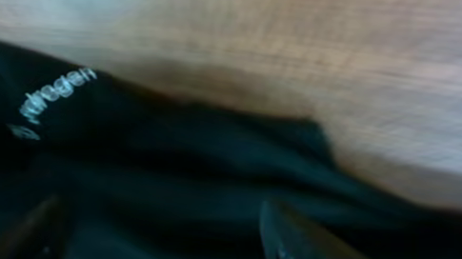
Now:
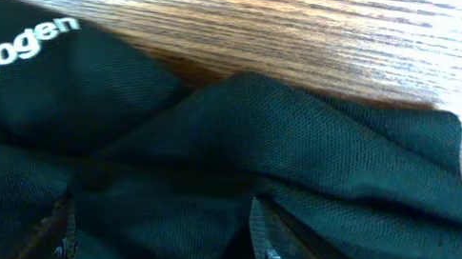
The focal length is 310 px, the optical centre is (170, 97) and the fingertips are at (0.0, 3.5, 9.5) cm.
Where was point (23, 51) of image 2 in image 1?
[63, 93]
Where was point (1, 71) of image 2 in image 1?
[49, 105]
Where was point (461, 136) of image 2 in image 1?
[328, 133]
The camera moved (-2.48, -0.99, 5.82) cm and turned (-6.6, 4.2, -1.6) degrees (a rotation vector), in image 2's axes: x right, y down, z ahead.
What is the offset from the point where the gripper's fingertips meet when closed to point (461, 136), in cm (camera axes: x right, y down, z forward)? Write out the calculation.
In image 1: (328, 133)
Lens distortion: small
With the camera's turn undone = (328, 133) rotated by (6.6, -4.2, 1.6) degrees = (299, 100)
Disparity in x = 299 − 461 = -162 px
Pixels from centre = 299 − 170 = 129 px
Depth = (focal length × move right − pixels from centre × move ahead) / disparity = (310 × (-2.48) − 129 × 5.82) / (-162) = (-768.8 − 750.78) / (-162) = -1519.58 / (-162) = 9.4 cm
Right of the camera = (x − centre x) × depth / focal length = (461 − 170) × 9.4 / 310 = 8.8 cm
Down from the camera = (y − centre y) × depth / focal length = (136 − 97) × 9.4 / 310 = 1.2 cm
Offset = (right, down, depth) − fingertips = (8.8, 1.2, 9.4) − (0.0, 3.5, 9.5) = (8.8, -2.3, -0.1) cm
Between the fingers? no
